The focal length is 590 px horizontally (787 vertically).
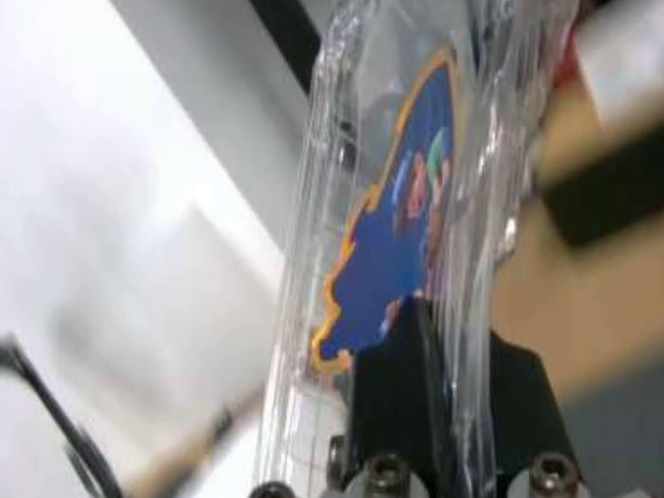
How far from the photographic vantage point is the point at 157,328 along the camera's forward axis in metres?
0.81

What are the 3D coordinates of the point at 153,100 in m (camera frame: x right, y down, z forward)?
(-0.194, -0.120, 0.672)

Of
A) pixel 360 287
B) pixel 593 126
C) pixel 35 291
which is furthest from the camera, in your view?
pixel 35 291

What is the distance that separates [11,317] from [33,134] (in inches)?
9.84

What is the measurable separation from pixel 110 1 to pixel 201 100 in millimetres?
120

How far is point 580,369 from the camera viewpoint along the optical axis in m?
0.44

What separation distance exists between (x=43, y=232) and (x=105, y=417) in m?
0.25

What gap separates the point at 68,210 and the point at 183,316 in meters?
0.18

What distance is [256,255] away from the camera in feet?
2.31

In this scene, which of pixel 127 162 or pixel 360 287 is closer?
pixel 360 287

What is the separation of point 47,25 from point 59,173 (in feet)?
0.45

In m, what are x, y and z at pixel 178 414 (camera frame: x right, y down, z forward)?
(-0.225, 0.185, 0.875)

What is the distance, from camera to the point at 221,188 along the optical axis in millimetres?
700

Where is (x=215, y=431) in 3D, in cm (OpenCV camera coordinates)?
(-16.8, 20.0, 85.3)

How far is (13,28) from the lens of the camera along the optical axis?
674mm

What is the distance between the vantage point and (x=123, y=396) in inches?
34.87

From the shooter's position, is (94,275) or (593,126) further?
(94,275)

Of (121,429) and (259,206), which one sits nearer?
(259,206)

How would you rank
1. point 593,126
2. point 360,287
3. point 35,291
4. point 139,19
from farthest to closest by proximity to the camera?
point 35,291, point 139,19, point 593,126, point 360,287

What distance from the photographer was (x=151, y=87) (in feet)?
2.19

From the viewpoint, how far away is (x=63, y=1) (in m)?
0.65

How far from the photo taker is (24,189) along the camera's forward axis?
2.506ft

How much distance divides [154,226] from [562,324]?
49.0 cm
